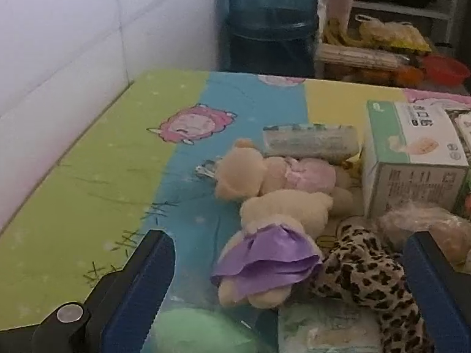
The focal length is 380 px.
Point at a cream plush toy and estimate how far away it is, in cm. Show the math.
Location: (245, 176)
Endpoints: (216, 167), (350, 184)
Apparent size = sqrt((350 - 216)**2 + (184 - 167)**2) = 135 px
Physical size ~ 10.3 cm
Distance from the camera = focal length * physical size / apparent size = 380 * 10.3 / 135 = 29.0 cm
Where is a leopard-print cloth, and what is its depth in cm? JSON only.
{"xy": [357, 273], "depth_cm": 17.5}
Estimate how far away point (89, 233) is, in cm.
25.0
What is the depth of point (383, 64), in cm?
102.9
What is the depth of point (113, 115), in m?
0.397
